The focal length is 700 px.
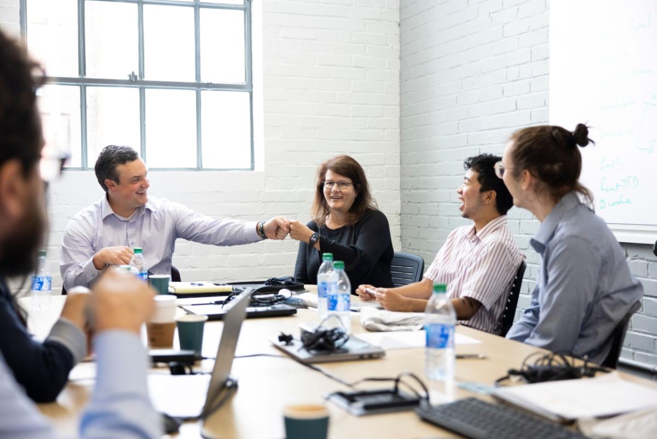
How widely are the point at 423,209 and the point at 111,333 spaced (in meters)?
4.27

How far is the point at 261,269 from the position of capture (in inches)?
194

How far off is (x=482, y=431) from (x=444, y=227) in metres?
3.70

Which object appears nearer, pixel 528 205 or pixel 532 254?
pixel 528 205

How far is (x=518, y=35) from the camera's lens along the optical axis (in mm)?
4113

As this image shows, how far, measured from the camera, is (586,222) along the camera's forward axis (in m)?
2.06

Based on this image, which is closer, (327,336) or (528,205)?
(327,336)

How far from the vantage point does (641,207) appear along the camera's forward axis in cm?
319

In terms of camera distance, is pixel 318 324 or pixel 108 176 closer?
pixel 318 324

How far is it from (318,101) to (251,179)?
77 cm

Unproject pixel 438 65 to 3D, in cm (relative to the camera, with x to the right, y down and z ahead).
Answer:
(76, -107, 487)

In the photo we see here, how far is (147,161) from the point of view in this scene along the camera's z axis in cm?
477

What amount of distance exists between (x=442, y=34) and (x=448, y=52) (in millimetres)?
156

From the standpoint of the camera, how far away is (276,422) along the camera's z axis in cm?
131

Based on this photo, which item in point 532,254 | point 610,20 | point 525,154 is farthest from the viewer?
point 532,254

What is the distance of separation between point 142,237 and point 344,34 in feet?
7.69

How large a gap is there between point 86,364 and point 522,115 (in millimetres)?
3034

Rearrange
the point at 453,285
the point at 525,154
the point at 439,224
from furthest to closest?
the point at 439,224 → the point at 453,285 → the point at 525,154

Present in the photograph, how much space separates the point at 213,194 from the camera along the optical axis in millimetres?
4773

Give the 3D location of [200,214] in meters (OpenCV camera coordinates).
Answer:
(-0.70, -0.03, 3.87)

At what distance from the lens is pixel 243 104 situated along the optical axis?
199 inches

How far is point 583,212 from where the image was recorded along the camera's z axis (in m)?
2.11

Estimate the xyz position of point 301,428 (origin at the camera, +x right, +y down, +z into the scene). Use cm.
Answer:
(-4, 32, 108)
